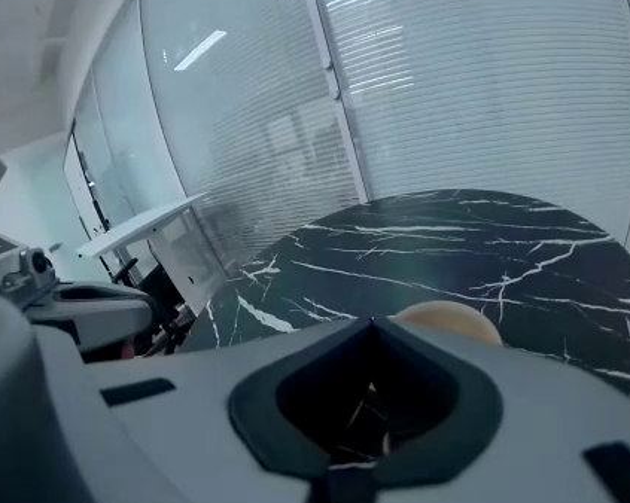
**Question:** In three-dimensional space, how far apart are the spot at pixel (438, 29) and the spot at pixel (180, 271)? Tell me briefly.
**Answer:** Approximately 57 inches.

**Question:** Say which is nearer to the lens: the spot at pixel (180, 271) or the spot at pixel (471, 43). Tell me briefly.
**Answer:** I'd say the spot at pixel (471, 43).

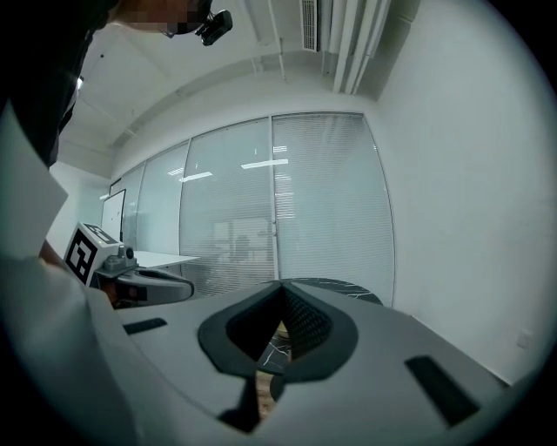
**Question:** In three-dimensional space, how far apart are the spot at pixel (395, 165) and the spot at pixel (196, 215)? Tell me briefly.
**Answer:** Approximately 83 inches.

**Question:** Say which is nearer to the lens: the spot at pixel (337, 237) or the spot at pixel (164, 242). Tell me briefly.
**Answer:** I'd say the spot at pixel (337, 237).

